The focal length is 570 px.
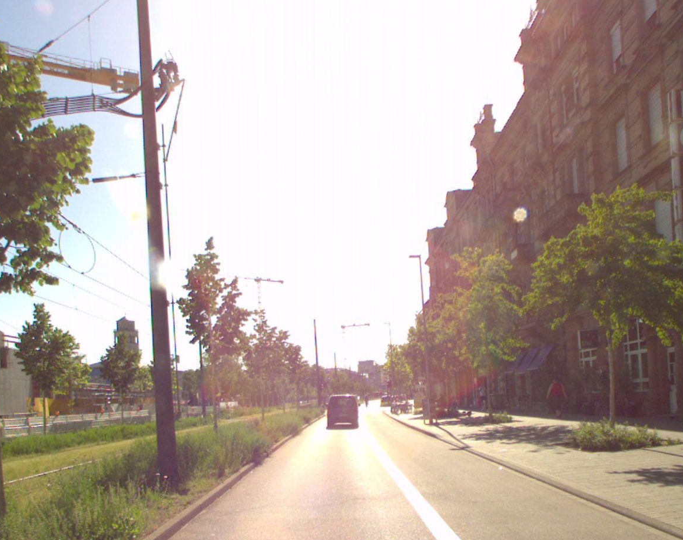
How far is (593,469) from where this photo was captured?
392 inches

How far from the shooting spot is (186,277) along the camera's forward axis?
50.8 ft

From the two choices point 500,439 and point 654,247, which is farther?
point 500,439

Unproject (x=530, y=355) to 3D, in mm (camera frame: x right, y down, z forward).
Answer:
(10764, 4902, 32726)

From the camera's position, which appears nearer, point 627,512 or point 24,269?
point 24,269

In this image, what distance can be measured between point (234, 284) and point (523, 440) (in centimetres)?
922

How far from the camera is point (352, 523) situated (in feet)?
21.6

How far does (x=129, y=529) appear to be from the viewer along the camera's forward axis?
5819mm

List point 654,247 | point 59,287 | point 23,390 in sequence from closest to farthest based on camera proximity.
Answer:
1. point 59,287
2. point 654,247
3. point 23,390

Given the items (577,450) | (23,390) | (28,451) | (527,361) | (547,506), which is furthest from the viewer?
(23,390)

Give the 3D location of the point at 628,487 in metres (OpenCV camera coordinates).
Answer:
(4.25, 3.15, 8.11)

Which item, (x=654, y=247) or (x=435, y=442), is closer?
(x=654, y=247)

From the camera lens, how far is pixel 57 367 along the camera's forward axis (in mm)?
24643

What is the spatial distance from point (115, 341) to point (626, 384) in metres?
28.3

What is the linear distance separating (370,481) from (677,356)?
1372 cm

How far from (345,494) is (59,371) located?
20690mm

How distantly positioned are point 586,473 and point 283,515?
18.6 ft

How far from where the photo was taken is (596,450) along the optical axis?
492 inches

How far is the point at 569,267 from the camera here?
1493cm

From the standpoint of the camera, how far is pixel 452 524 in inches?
251

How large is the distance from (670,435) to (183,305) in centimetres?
1308

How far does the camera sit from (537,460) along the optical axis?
38.3 feet

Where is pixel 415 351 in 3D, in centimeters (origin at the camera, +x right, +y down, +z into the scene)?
(539, 596, 4160)
